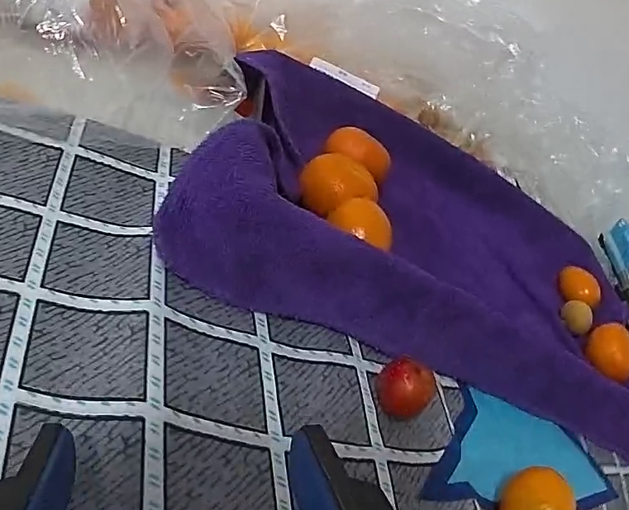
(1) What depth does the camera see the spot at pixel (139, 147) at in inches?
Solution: 8.7
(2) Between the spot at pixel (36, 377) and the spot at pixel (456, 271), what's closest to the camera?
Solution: spot at pixel (36, 377)
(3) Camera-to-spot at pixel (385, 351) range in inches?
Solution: 8.3
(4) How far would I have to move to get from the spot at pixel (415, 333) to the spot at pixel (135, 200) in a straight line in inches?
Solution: 5.0
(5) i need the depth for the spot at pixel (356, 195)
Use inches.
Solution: 9.6
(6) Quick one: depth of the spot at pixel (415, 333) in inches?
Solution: 8.2
